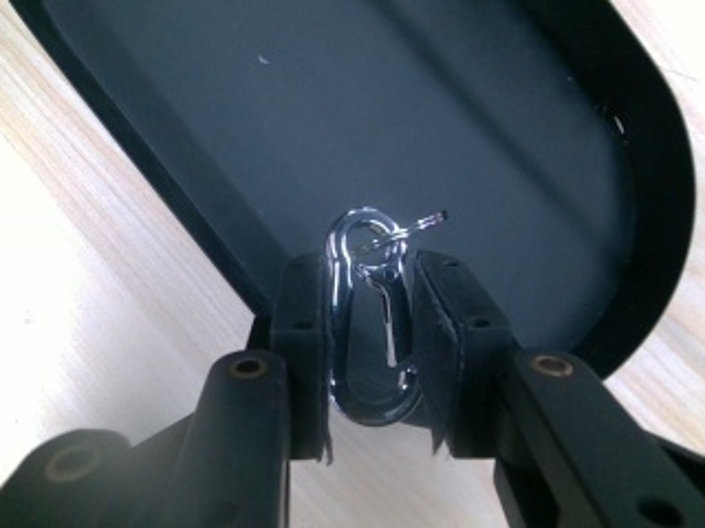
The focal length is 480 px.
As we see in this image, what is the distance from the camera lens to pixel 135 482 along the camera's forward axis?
5.7 centimetres

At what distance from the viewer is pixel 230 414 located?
2.41 inches

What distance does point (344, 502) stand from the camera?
18.7cm

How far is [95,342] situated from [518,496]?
0.168 m

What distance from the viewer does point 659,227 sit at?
17.8 centimetres

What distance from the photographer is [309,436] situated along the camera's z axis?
0.256 ft

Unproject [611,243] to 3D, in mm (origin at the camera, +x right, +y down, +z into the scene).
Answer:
(100, -8, 191)

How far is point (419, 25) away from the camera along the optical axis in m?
0.187

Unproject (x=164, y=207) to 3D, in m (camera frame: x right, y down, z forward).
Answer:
(-0.074, -0.022, 0.183)

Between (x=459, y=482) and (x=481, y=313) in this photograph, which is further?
(x=459, y=482)

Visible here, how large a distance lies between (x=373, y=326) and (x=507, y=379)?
0.364 feet

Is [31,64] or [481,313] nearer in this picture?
[481,313]

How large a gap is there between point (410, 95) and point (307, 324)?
5.36 inches

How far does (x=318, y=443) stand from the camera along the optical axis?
0.079 m

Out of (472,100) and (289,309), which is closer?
(289,309)

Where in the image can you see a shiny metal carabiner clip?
(369, 320)

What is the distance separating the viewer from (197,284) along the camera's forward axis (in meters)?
0.184

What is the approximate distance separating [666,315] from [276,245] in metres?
0.155
